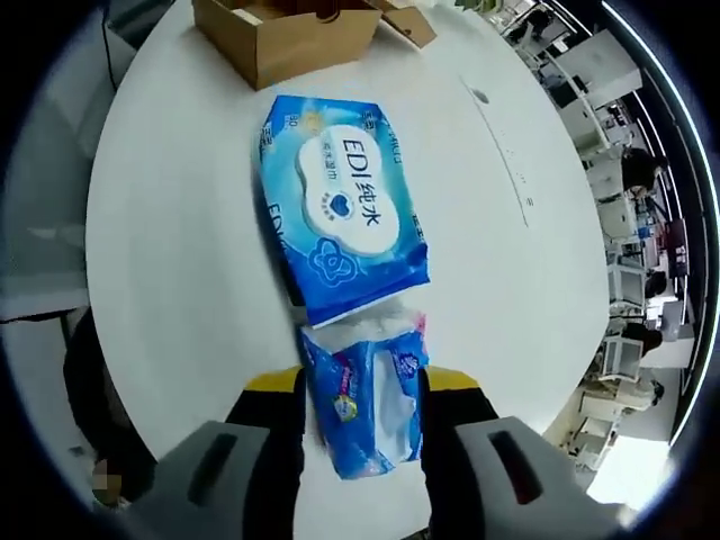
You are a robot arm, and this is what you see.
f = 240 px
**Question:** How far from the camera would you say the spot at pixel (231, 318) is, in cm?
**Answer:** 17 cm from the camera.

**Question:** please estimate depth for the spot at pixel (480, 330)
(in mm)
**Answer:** About 246 mm from the camera.

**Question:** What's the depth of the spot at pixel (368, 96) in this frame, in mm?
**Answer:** It's 230 mm away.

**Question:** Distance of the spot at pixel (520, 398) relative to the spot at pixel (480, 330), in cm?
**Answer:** That's roughly 18 cm.

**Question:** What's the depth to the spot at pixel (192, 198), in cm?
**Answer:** Roughly 17 cm from the viewpoint.

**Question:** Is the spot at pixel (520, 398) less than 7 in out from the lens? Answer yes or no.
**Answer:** no

